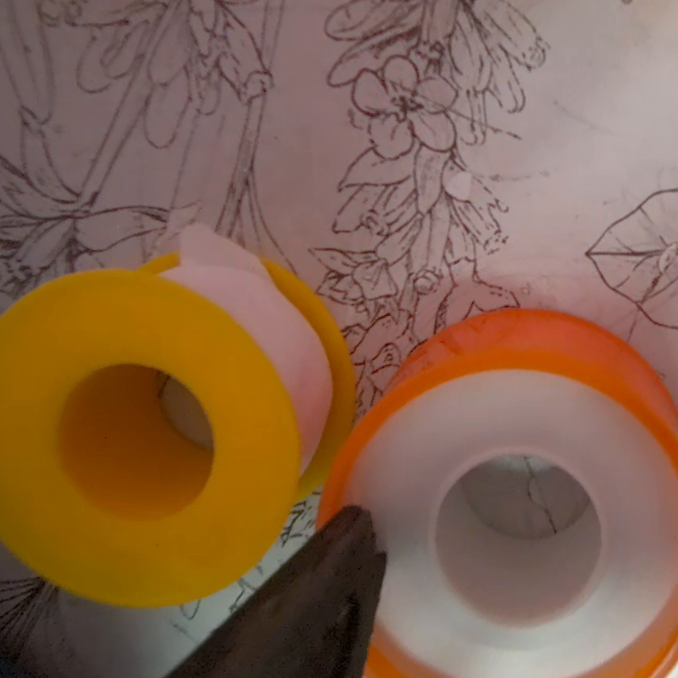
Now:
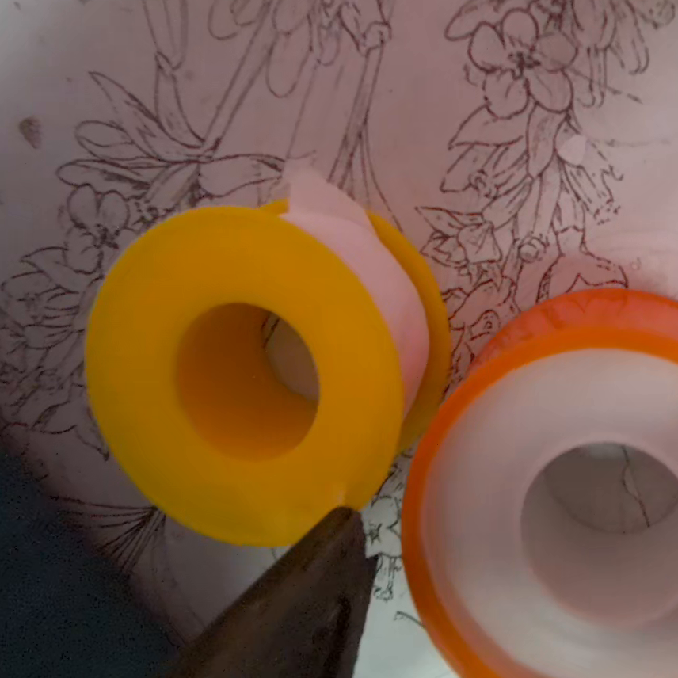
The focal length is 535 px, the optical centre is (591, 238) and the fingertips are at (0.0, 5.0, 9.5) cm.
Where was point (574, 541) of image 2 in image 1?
[494, 551]
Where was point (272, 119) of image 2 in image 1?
[153, 171]
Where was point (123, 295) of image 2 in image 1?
out of view
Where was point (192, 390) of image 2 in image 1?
[78, 455]
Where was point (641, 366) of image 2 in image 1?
[535, 382]
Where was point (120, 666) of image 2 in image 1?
out of view
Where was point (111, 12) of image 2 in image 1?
out of view
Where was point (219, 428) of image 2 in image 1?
[110, 490]
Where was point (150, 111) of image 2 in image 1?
[17, 168]
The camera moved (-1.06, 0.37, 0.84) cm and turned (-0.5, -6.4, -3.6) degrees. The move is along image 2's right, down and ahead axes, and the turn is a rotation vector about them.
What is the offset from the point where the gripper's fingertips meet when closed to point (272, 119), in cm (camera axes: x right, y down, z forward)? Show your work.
Match in image 1: (153, 171)
Lens distortion: small, but non-square pixels can throw off triangulation
Estimated depth ≈ 11.0 cm
Right of the camera ≈ -6.5 cm
Down from the camera ≈ -2.3 cm
From the fingertips = (right, down, depth) - fingertips = (-6.5, -2.3, 11.0) - (0.0, 5.0, 9.5) = (-6.5, -7.3, 1.5) cm
Between the fingers? no
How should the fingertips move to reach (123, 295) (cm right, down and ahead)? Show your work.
Match in image 1: out of view, so can't triangulate
Estimated depth ≈ 9.1 cm
Right of the camera = (x - centre x) × depth / focal length = (123 - 591) × 9.1 / 535 = -8.0 cm
Down from the camera = (y - centre y) × depth / focal length = (295 - 238) × 9.1 / 535 = 1.0 cm
From the fingertips = (right, down, depth) - fingertips = (-8.0, 1.0, 9.1) - (0.0, 5.0, 9.5) = (-8.0, -4.0, -0.4) cm
Between the fingers? no
